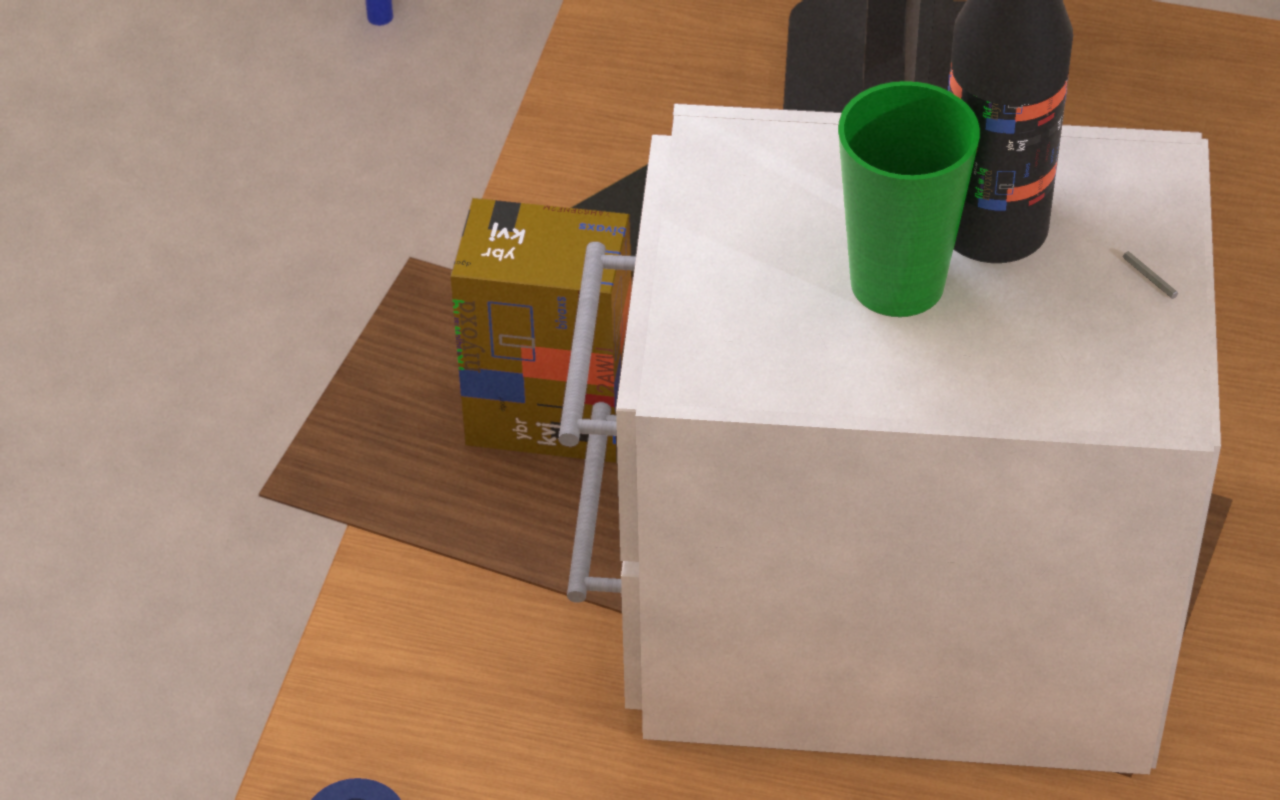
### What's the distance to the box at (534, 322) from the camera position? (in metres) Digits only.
1.81

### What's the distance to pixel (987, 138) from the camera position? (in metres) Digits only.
1.54

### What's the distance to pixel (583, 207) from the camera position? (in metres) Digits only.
2.03

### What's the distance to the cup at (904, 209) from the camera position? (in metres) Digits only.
1.51

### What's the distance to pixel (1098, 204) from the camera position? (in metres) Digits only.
1.64

